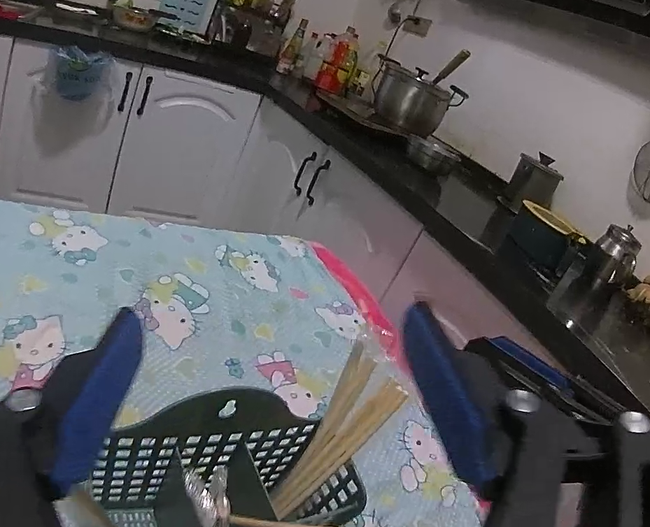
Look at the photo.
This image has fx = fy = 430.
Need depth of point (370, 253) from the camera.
~89.1 centimetres
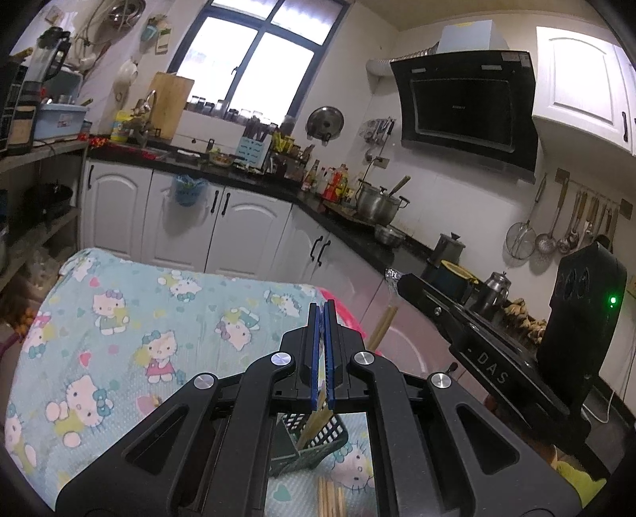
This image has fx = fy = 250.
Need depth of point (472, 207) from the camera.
~102.4 centimetres
